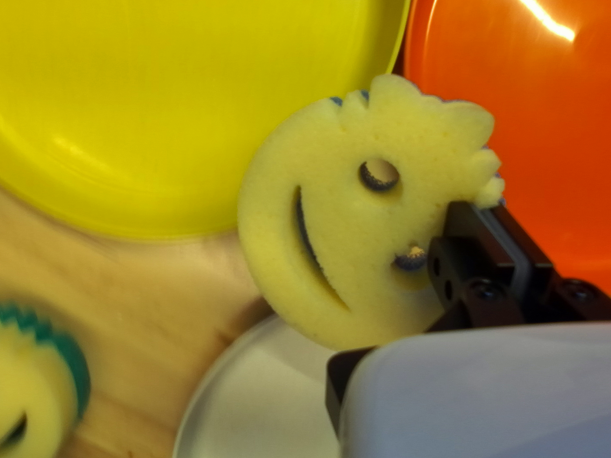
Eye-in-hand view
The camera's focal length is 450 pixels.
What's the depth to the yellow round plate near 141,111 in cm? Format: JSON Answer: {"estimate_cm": 24.8}
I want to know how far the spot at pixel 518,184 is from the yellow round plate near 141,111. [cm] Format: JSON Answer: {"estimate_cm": 21.8}
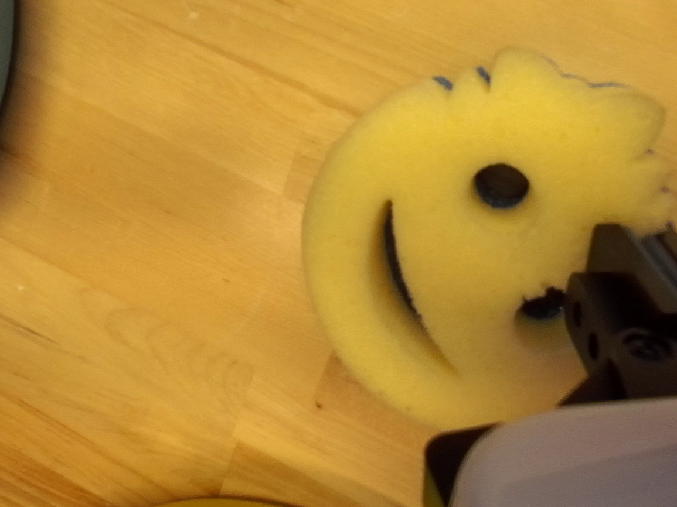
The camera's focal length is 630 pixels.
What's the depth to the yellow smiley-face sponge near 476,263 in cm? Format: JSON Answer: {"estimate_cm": 16.2}
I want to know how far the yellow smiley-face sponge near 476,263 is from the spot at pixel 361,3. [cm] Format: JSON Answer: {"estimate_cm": 8.6}
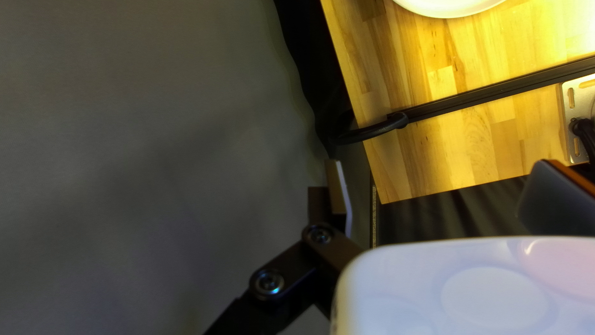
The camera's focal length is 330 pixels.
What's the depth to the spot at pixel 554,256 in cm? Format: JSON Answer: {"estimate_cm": 7.5}
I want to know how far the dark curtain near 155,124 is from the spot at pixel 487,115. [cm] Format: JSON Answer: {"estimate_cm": 43.6}
